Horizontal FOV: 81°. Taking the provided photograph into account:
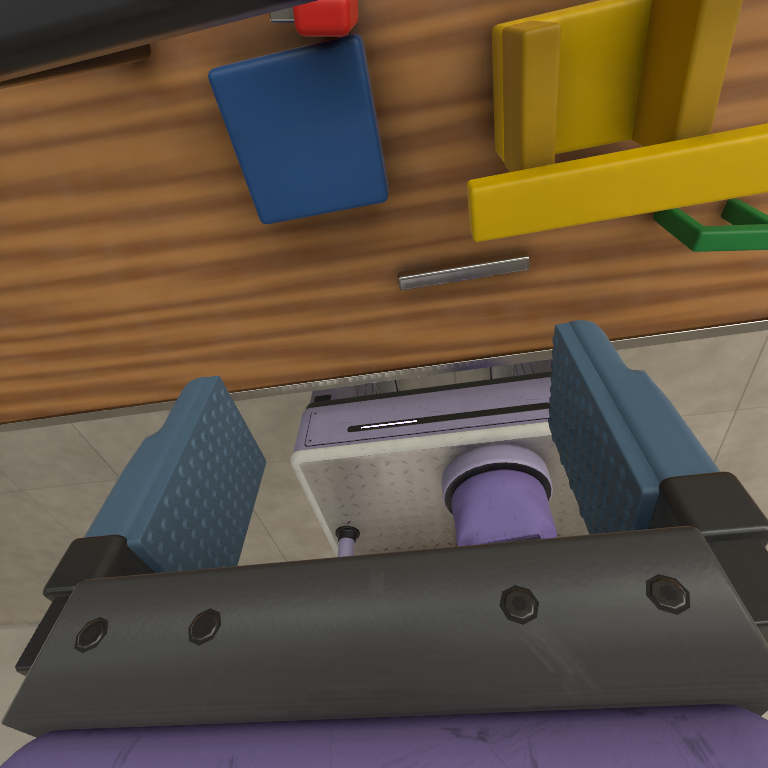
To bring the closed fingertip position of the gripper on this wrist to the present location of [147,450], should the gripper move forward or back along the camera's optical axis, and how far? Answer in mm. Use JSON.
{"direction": "back", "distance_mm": 26}

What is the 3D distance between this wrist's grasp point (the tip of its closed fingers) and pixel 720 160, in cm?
41.2

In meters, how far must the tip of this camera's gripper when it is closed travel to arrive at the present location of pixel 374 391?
1.481

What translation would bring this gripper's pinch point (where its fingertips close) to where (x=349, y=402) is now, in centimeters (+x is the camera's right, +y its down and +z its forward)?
(-7.0, 3.1, 74.9)

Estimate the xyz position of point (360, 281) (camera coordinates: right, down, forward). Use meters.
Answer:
(-0.034, -0.148, 0.644)

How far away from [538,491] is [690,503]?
69.6cm

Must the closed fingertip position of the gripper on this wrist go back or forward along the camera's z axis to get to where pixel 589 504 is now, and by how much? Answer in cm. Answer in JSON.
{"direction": "back", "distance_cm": 2.7}

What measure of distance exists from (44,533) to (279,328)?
2961mm

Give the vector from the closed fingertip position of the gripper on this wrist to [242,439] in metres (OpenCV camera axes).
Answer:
(-0.044, 0.011, 0.001)

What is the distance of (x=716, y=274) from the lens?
62.6cm

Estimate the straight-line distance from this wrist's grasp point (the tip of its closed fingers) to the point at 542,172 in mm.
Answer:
345

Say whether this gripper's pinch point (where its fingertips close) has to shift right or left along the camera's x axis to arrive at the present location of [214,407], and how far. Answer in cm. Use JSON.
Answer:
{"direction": "left", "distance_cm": 4.8}

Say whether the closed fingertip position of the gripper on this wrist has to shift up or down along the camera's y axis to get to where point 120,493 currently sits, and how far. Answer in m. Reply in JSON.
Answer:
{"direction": "down", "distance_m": 0.018}

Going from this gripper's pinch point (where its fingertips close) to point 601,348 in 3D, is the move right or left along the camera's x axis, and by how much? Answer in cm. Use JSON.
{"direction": "right", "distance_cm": 4.7}

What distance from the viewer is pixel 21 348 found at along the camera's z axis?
2.406ft

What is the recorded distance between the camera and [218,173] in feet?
1.817

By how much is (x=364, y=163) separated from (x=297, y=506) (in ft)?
7.388

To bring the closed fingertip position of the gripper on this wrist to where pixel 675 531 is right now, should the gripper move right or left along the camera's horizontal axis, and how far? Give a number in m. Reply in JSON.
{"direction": "right", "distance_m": 0.037}

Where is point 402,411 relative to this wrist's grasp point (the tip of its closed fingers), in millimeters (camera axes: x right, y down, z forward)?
(32, 45, 690)

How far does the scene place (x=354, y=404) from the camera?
2.843 feet
